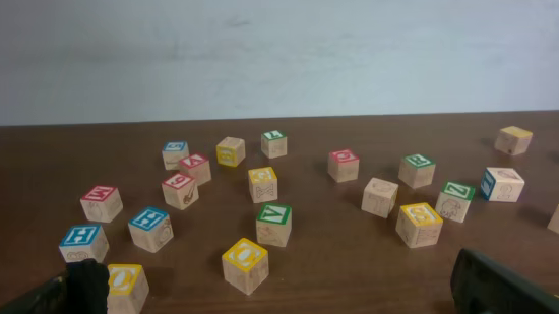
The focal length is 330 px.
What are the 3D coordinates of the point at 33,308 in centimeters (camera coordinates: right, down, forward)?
(-5.0, 3.1, 6.5)

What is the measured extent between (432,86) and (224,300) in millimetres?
534

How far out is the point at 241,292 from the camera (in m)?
0.29

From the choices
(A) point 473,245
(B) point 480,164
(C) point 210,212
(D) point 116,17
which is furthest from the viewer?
(D) point 116,17

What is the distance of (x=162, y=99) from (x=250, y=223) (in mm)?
367

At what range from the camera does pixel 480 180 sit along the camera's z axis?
0.44 m

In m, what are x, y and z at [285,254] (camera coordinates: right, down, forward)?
(0.005, 0.097, 0.328)

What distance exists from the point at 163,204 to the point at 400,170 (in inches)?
12.33

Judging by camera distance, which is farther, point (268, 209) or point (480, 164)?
point (480, 164)

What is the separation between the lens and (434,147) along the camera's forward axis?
1.708 feet

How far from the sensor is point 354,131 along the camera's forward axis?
1.897 ft

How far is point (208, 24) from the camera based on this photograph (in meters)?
0.56

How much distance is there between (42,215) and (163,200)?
0.15m

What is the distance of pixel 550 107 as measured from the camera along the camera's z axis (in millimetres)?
639

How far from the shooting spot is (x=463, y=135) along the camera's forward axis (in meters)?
0.55

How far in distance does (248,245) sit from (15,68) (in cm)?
59.6

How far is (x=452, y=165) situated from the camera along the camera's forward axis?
475 millimetres

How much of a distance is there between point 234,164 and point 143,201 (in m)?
0.14

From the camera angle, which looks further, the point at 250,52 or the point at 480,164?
the point at 250,52

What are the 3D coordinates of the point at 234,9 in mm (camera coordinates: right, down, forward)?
(-76, -245, 547)

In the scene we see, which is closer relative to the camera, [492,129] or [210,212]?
[210,212]

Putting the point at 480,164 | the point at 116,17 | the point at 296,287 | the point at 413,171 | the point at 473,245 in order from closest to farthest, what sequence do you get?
the point at 296,287
the point at 473,245
the point at 413,171
the point at 480,164
the point at 116,17

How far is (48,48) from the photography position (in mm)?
573
